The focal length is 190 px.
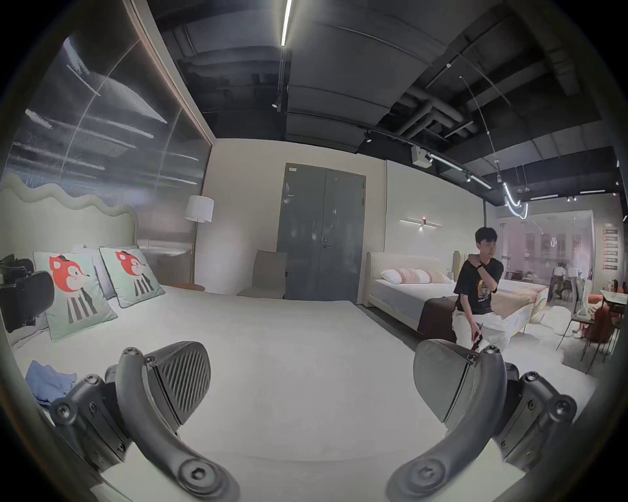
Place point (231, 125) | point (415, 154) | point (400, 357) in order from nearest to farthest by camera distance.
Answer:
point (400, 357), point (231, 125), point (415, 154)

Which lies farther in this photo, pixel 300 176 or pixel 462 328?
pixel 300 176

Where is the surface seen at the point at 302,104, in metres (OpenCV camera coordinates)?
(-0.154, -1.939, 1.948)

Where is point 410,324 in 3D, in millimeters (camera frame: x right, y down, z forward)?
(1084, 816, 1810)

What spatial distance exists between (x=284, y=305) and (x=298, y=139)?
109.81 inches

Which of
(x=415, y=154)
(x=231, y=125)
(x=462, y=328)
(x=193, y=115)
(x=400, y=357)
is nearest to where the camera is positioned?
(x=400, y=357)

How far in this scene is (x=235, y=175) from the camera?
9.028 feet

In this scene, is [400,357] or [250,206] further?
[250,206]

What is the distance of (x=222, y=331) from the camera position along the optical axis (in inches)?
28.62

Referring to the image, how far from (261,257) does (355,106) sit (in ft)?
7.372

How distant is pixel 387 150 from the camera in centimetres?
325.4

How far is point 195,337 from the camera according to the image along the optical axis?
61.3 cm

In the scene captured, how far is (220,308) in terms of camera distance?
3.268ft

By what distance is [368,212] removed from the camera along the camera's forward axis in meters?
3.168

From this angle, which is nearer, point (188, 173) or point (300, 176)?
point (188, 173)

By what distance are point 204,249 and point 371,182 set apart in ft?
10.215

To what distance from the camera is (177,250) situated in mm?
2082

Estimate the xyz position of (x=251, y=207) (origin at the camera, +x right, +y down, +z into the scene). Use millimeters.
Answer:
(-1009, -721, 2815)

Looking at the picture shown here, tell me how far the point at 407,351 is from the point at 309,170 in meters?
2.973

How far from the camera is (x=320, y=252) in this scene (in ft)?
9.993

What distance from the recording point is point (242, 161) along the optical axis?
2761mm

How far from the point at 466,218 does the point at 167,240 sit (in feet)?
19.478

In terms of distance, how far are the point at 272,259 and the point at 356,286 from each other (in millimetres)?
1715
